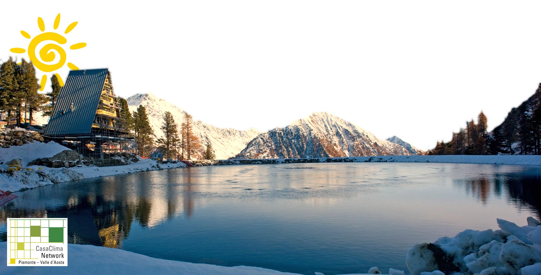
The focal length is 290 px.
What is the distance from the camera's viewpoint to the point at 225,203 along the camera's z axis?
17.8 meters

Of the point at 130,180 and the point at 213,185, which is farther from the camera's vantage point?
the point at 130,180

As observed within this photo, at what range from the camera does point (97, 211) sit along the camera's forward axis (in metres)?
15.4

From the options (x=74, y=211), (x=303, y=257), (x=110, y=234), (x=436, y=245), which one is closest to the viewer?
(x=436, y=245)

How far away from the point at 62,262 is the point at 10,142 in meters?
45.8

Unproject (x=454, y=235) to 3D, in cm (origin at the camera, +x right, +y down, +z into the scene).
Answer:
(653, 348, 1034)

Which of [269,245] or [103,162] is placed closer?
[269,245]

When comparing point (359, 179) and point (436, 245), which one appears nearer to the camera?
point (436, 245)

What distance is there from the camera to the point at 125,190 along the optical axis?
25.4 meters

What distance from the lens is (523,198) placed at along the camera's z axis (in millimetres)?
17703

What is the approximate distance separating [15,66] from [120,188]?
56.3m

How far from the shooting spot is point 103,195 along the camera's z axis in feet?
71.6

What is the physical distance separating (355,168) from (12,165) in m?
53.4

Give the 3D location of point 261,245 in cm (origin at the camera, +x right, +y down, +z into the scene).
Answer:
(-31, 354, 962)

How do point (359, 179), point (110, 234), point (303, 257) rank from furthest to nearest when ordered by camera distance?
point (359, 179) → point (110, 234) → point (303, 257)

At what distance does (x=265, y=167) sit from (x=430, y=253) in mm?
67144

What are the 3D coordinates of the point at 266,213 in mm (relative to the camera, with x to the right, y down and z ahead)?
(-179, 3835, 14828)

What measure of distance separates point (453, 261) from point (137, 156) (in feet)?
235

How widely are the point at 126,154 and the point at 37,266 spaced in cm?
6325

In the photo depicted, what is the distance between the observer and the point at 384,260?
26.7ft

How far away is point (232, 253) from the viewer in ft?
29.1

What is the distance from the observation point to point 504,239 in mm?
7094

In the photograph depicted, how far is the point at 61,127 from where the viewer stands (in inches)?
2158
